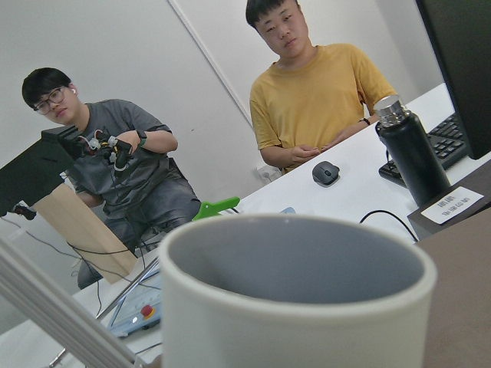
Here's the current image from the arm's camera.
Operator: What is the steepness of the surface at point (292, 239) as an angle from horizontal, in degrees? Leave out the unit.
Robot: 69
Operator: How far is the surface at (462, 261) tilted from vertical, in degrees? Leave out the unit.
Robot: 89
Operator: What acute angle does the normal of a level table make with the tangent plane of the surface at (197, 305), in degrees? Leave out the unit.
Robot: 29
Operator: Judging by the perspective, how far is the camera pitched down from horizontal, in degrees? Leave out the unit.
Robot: 20
